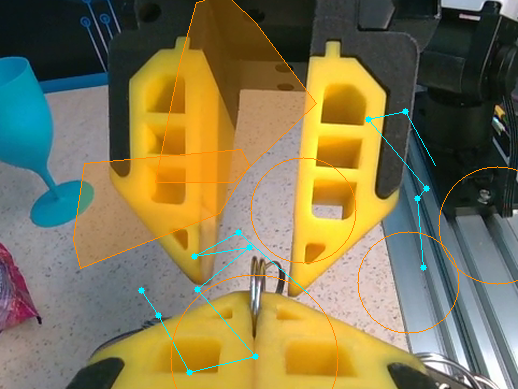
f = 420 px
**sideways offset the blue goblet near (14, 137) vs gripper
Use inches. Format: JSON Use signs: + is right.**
{"right_in": -8.9}

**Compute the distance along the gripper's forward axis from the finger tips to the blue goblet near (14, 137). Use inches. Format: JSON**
{"result_in": 11.2}

